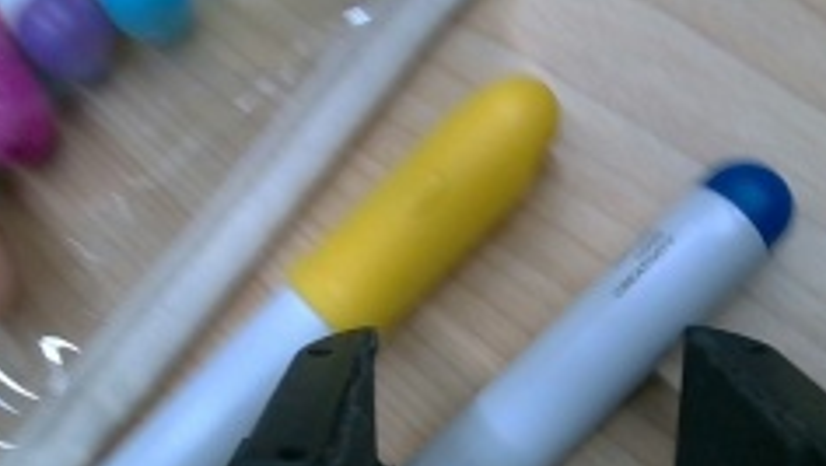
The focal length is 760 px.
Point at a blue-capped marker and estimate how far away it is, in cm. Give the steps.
Pixel: (544, 404)
Endpoints: (518, 361), (586, 432)
Apparent size = √((586 - 518)² + (432 - 361)²) = 98 px
Actual size ≈ 1.3 cm
Distance = focal length × actual size / apparent size = 760 × 1.3 / 98 = 10.1 cm
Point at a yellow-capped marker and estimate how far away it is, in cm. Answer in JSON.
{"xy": [456, 183], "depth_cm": 11.0}
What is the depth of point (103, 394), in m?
0.12
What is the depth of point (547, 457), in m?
0.10
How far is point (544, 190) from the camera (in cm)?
12.2
